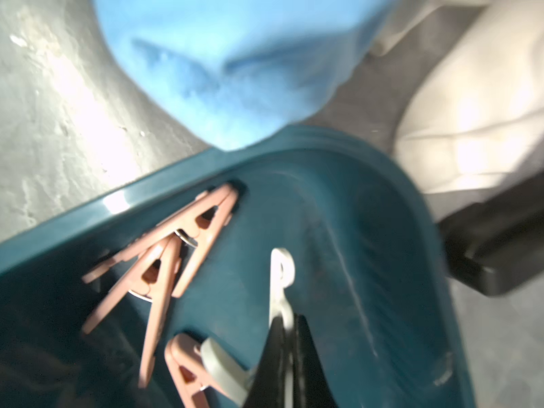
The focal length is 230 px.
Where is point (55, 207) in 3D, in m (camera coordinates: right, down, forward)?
(-0.102, 0.001, 0.114)

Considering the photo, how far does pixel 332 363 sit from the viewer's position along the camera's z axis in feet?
0.515

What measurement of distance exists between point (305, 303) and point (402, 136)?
108 millimetres

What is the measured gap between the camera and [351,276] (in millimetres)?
141

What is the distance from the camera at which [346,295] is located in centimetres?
14.6

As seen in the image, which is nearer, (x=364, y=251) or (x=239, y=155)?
(x=239, y=155)

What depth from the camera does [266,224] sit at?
128 millimetres

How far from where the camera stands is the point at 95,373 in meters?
0.124

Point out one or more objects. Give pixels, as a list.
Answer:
- white clothespin [280, 279]
- dark teal tray [352, 211]

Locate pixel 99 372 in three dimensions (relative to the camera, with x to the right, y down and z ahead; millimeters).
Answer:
(-89, 81, 125)

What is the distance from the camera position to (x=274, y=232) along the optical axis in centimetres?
12.9

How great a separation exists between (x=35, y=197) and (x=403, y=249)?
0.543ft

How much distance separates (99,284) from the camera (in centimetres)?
11.9

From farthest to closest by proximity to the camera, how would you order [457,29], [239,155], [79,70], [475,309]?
[475,309] > [457,29] > [79,70] > [239,155]

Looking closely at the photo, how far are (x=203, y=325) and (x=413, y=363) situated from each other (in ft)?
0.390

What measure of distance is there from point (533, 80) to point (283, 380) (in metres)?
0.168

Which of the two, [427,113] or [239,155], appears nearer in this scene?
[239,155]

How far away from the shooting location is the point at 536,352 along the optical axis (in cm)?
19.6
